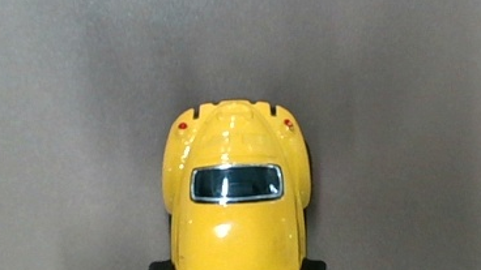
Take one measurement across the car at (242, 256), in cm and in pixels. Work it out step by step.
Real span ≈ 3.9 cm
Opposite edges: (171, 256), (303, 256)
Span in the image = 303 − 171 = 132 px
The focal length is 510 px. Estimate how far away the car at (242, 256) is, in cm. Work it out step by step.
Distance from the camera = focal length × real span / span in the image = 510 × 3.9 / 132 = 15.1 cm
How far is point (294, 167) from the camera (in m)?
0.159
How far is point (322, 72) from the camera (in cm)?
17.8
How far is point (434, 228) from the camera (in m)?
0.188
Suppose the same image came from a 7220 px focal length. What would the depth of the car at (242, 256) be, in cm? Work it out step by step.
Distance from the camera = focal length × real span / span in the image = 7220 × 3.9 / 132 = 213.3 cm
